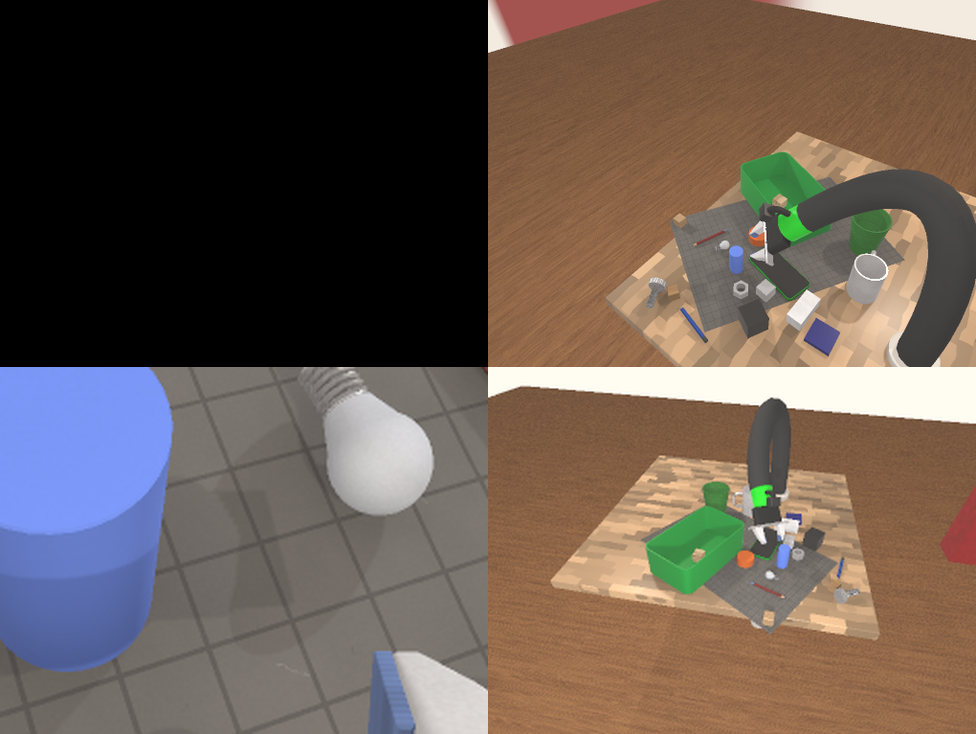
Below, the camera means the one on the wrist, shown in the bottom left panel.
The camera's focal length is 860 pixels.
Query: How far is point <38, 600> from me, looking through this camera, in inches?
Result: 5.0 in
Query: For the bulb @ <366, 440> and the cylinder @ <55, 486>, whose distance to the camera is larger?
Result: the bulb
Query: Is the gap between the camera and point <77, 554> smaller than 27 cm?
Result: yes
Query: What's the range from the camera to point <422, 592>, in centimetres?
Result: 18.1 cm
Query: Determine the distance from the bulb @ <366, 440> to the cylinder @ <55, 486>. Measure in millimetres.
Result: 79 mm
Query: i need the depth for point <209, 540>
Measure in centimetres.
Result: 17.9 cm
